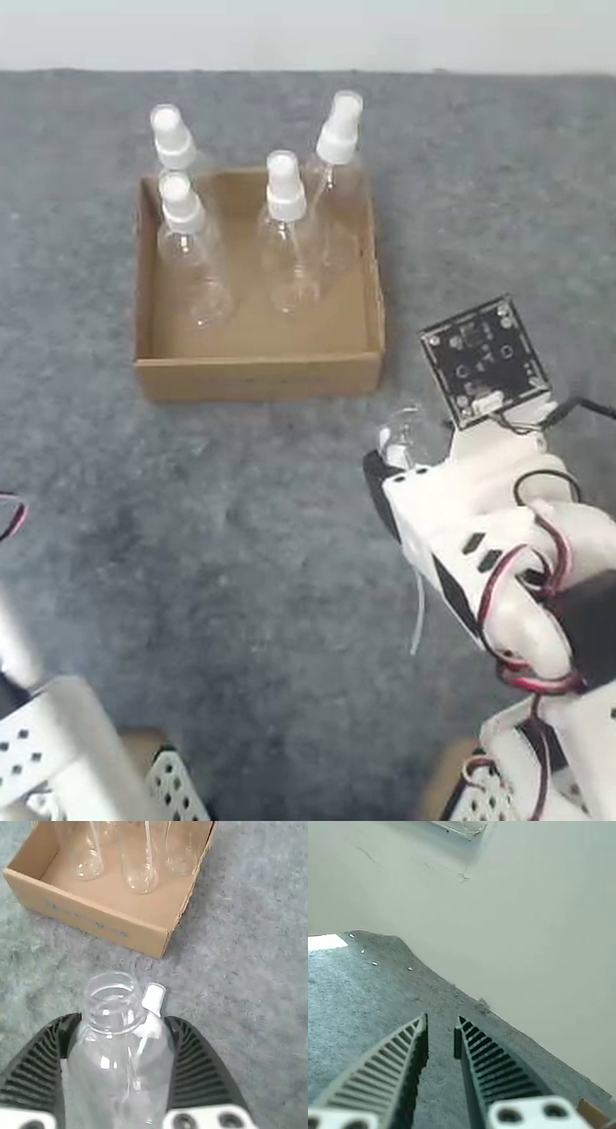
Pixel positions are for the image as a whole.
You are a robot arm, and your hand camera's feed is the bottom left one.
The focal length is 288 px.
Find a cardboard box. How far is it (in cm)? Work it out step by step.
Position in the image: (96, 926)
Opposite edges: (30, 833), (192, 891)
Size in the image = √((192 − 30)² + (891 − 833)²) = 172 px
True size ≈ 16.5 cm
Distance = focal length × true size ÷ size in the image = 288 × 16.5 ÷ 172 = 27.6 cm
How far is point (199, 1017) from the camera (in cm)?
26.0
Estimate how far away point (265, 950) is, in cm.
28.7
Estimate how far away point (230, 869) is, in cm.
33.0
